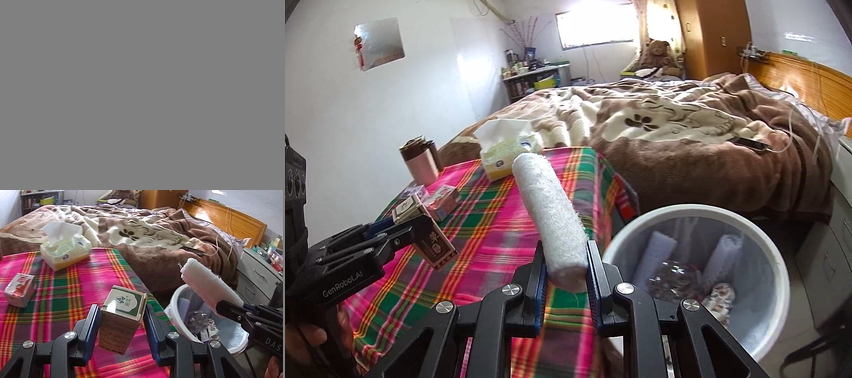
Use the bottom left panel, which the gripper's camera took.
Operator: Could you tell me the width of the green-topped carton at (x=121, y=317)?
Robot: Around 28 millimeters
